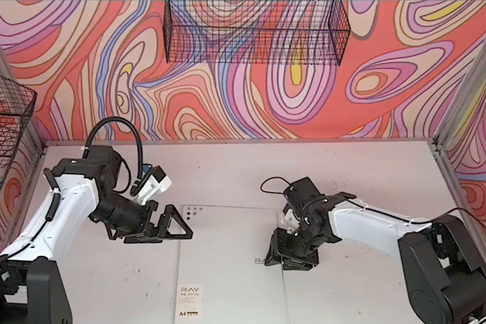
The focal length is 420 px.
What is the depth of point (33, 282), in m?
0.468
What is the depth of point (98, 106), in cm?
118.6
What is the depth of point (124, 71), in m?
1.103
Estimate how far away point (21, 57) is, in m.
1.048
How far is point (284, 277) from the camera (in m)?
0.955
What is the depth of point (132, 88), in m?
1.146
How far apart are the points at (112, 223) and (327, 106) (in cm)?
72.0
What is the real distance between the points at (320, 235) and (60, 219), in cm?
48.2
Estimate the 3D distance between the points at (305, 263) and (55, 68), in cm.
78.6
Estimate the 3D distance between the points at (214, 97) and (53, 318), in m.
0.816
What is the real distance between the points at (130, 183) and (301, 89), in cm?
59.4
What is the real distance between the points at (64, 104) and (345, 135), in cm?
81.7
